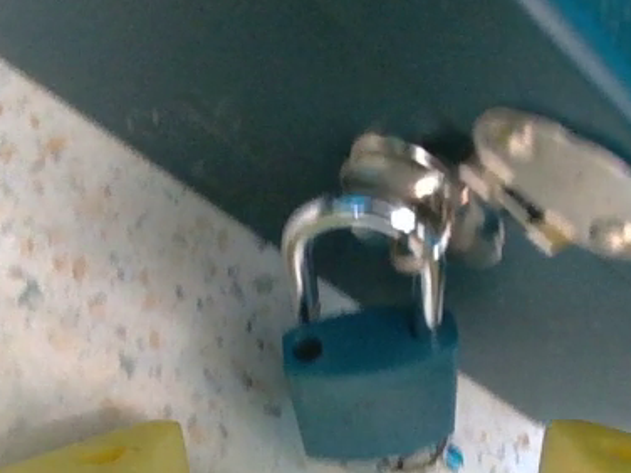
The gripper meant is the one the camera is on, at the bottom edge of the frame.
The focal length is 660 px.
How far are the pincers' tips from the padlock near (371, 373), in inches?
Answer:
0.5 in.
